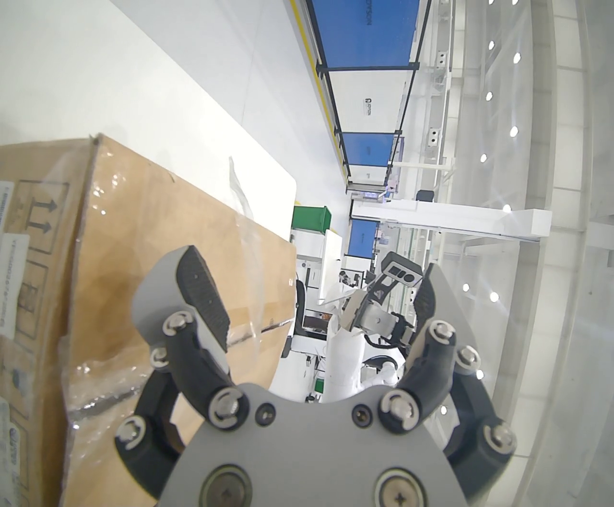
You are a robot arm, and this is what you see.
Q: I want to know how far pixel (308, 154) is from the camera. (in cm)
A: It's about 289 centimeters away.
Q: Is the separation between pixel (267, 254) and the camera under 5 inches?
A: Nope.
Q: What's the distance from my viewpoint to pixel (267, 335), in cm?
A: I'd estimate 29 centimeters.
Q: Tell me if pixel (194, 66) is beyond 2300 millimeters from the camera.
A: Nope.
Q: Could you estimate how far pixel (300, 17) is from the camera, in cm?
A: Maybe 195 centimeters.
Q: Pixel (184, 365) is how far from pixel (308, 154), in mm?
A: Somewhere around 3098 millimeters.
